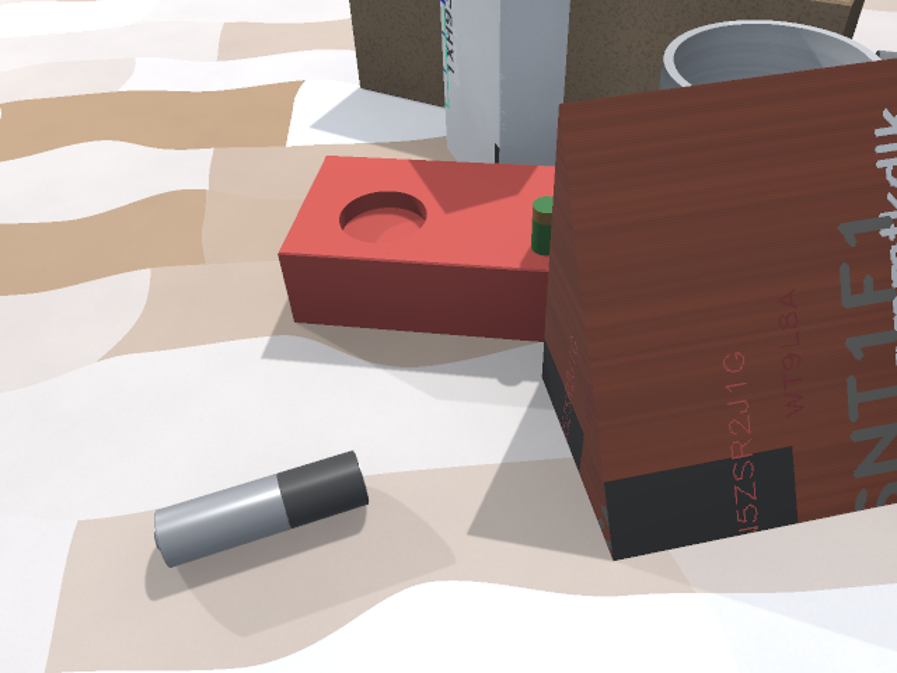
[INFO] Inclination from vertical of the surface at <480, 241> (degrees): 90
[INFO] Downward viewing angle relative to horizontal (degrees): 44
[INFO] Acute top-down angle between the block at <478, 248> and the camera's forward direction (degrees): 79
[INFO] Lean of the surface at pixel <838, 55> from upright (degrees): 0
